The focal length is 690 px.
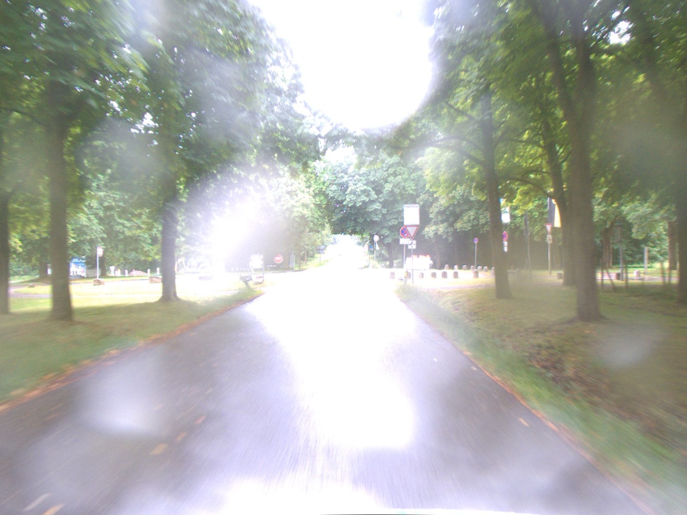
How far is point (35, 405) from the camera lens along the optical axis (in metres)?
7.51

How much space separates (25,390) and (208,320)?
8952mm

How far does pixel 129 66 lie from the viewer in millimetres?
11422

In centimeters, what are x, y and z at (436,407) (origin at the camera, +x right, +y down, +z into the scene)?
(93, 144, 696)

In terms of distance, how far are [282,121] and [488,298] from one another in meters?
9.88

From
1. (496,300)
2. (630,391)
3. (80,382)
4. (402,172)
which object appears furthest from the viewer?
(402,172)

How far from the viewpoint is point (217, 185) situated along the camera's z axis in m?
28.5

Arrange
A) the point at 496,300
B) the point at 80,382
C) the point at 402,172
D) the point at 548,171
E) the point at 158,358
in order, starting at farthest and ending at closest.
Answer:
the point at 402,172, the point at 548,171, the point at 496,300, the point at 158,358, the point at 80,382

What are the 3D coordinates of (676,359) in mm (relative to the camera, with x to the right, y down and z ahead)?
(5195, 1516, 10616)

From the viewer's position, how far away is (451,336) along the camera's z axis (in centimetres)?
1416

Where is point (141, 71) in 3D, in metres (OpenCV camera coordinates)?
(-3.24, -2.84, 11.25)

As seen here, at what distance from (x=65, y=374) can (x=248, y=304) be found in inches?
487

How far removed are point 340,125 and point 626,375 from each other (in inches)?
599

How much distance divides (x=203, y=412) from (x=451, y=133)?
77.5 ft

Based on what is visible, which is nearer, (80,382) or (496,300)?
(80,382)

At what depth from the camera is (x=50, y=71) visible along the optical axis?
13474 mm

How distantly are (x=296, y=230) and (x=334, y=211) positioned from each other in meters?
4.60

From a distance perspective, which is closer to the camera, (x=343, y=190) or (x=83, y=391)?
(x=83, y=391)

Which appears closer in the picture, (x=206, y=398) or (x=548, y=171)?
(x=206, y=398)

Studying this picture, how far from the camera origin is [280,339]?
12.8m

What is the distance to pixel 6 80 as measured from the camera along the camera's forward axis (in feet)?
50.9

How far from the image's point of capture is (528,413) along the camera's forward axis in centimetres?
681

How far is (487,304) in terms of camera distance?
24.3m
